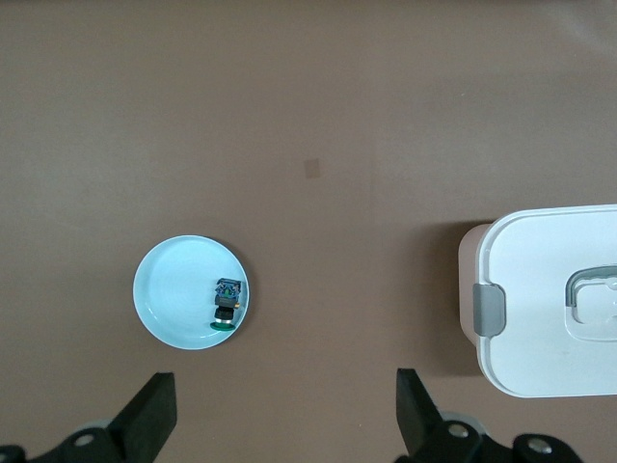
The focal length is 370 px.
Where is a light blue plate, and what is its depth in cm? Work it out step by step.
Pixel: (178, 274)
Opposite edges: (191, 235), (191, 348)
Apparent size = 348 − 235 = 113 px
Actual size ≈ 18.2 cm
Depth = focal length × actual size / apparent size = 370 × 18.2 / 113 = 59.6 cm
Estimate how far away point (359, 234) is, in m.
0.601
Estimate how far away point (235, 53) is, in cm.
58.1
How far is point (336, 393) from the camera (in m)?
0.621
